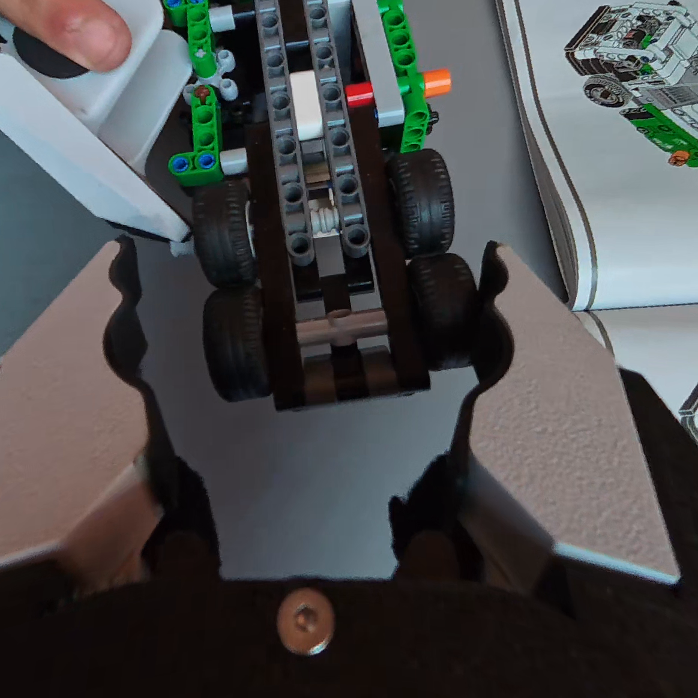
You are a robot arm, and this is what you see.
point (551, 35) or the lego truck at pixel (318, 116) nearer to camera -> the lego truck at pixel (318, 116)
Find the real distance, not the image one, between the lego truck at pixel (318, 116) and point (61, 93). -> 7.2 centimetres
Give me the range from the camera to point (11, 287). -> 21.8 centimetres
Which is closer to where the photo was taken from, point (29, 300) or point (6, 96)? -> point (6, 96)
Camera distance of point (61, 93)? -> 11.9 centimetres
